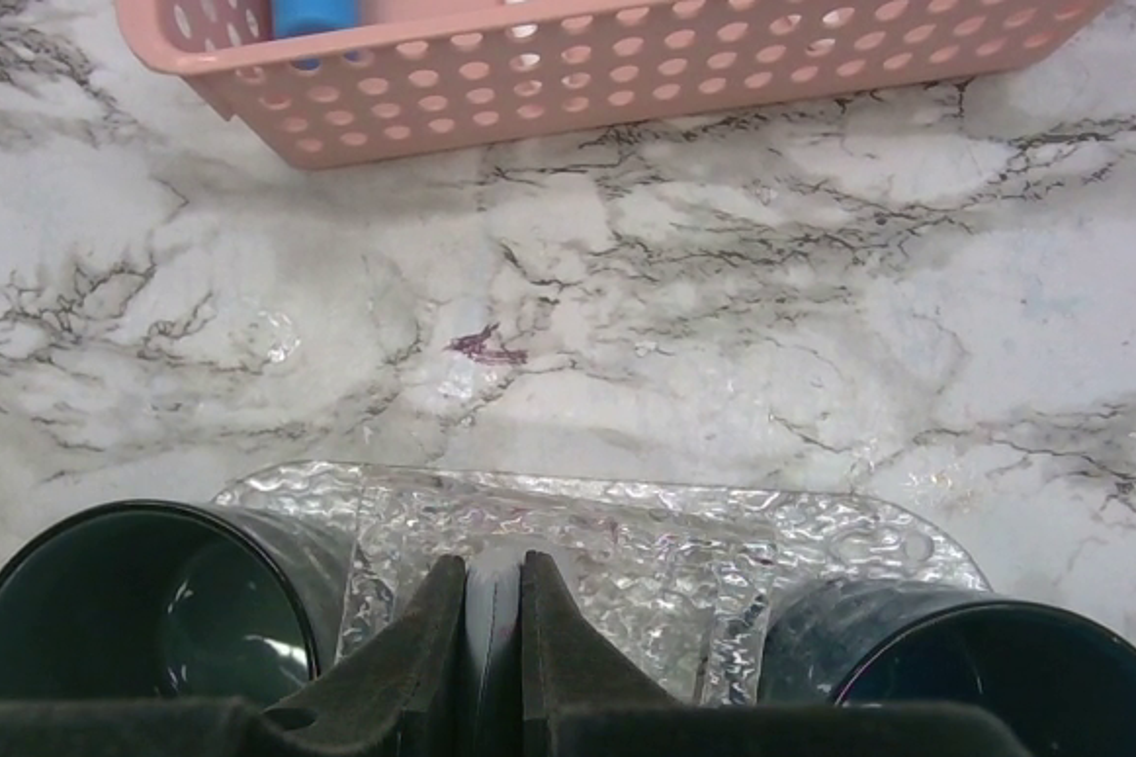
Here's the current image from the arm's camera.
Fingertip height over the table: 12.0 cm
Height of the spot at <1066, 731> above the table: 5.1 cm
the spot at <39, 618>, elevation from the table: 7.6 cm
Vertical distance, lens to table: 26.9 cm
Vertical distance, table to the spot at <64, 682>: 6.4 cm
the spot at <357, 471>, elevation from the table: 0.0 cm
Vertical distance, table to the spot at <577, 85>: 3.8 cm
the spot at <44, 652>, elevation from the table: 7.1 cm
